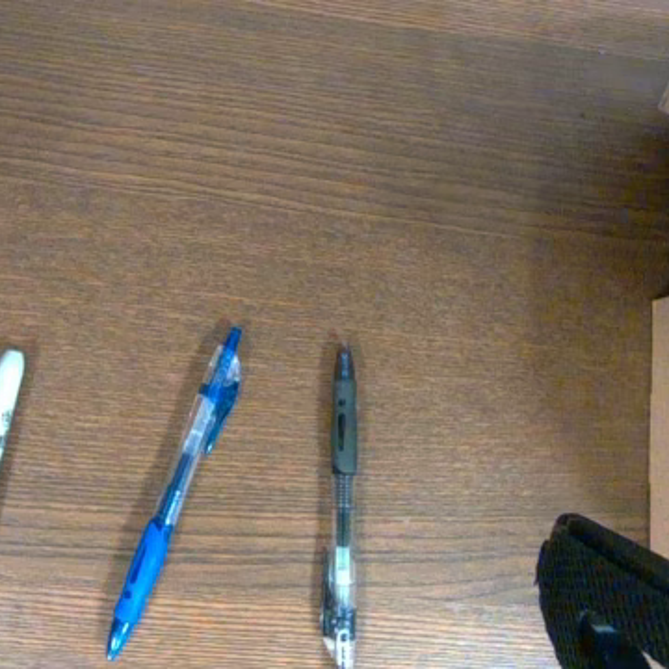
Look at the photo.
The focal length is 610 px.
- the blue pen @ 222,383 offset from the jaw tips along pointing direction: 15.5 cm
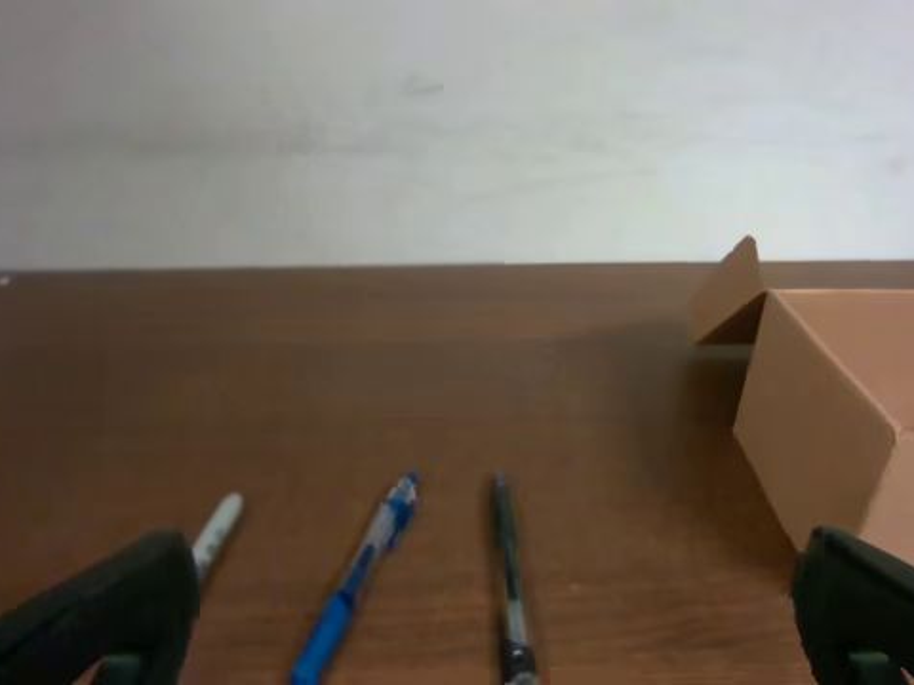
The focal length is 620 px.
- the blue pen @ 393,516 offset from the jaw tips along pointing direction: 17.8 cm
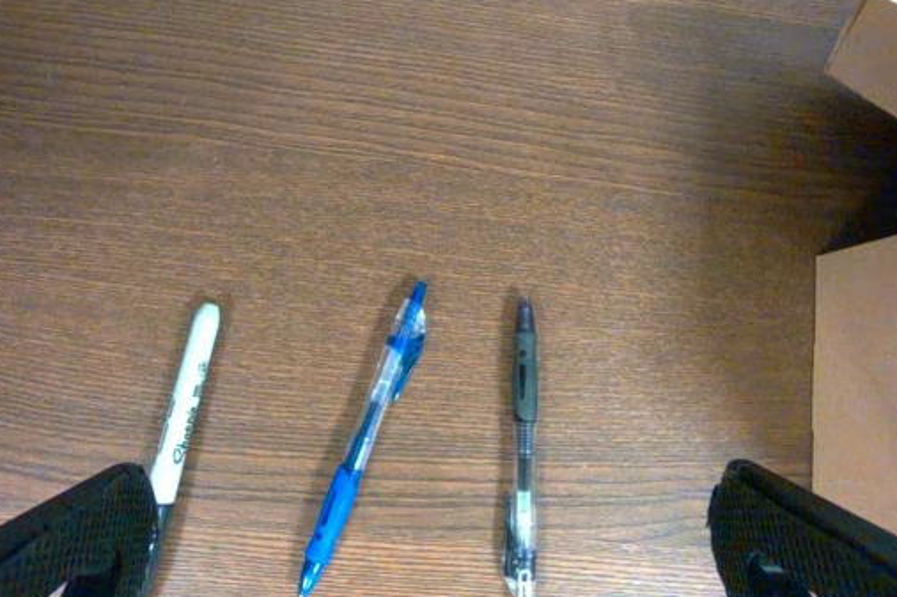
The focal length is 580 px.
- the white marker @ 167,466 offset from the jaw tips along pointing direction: 11.3 cm
